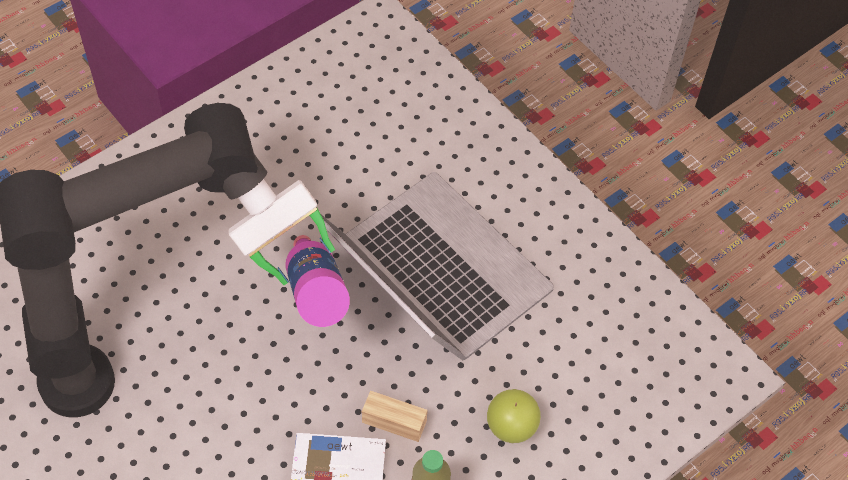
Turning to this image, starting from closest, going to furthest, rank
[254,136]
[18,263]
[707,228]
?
1. [18,263]
2. [254,136]
3. [707,228]

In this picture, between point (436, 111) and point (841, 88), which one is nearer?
point (436, 111)

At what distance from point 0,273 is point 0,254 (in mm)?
38

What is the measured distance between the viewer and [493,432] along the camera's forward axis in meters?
2.123

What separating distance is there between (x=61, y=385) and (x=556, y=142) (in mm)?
1727

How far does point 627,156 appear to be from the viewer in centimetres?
348.6

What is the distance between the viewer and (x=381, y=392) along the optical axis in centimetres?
219.4

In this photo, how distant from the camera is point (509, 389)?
84.26 inches

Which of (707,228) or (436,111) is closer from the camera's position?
(436,111)

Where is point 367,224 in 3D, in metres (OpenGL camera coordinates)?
(-0.098, 0.027, -2.345)

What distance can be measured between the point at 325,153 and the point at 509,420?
24.85 inches

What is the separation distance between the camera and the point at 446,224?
2.350m

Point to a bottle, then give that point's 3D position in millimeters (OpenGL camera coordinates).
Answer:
(316, 283), at (-153, -62, -1928)

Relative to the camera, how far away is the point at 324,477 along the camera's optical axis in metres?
2.096

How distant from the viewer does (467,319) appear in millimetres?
2253

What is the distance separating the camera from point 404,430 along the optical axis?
6.992 feet

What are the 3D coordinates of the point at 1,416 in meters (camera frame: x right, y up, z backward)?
(-0.670, -0.280, -2.154)

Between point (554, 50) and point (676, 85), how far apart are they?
13.33 inches
